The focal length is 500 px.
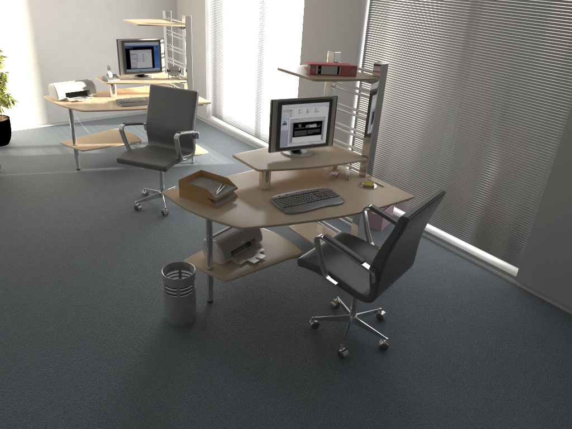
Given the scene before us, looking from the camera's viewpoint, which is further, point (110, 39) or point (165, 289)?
point (110, 39)

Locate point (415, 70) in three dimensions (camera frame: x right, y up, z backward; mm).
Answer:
(1108, 1238, -4246)

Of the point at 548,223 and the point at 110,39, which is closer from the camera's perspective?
the point at 548,223

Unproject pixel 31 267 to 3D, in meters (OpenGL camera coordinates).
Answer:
(-1.90, -0.39, -3.70)

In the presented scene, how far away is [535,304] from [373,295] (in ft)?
5.43

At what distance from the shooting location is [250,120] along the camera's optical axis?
6.41m

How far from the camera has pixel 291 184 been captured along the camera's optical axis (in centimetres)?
353

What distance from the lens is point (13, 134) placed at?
6224mm

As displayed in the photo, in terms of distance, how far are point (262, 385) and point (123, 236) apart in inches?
78.9

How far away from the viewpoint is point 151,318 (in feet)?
10.7

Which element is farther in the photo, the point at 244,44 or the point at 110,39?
the point at 110,39

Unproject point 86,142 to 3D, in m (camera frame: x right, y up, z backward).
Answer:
(-2.15, 0.78, -5.34)

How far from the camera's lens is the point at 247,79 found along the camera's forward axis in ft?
20.5

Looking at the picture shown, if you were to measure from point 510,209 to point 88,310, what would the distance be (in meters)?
3.19

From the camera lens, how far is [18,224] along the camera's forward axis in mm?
4252

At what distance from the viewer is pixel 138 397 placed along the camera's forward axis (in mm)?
2673

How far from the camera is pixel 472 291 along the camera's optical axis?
3760mm

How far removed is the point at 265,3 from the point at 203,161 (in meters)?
1.93

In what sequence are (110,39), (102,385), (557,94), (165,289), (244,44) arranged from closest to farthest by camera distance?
(102,385) → (165,289) → (557,94) → (244,44) → (110,39)

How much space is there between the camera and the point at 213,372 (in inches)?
113

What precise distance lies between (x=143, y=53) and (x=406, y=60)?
285cm

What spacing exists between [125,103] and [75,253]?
186cm

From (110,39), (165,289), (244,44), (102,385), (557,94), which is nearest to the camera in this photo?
(102,385)
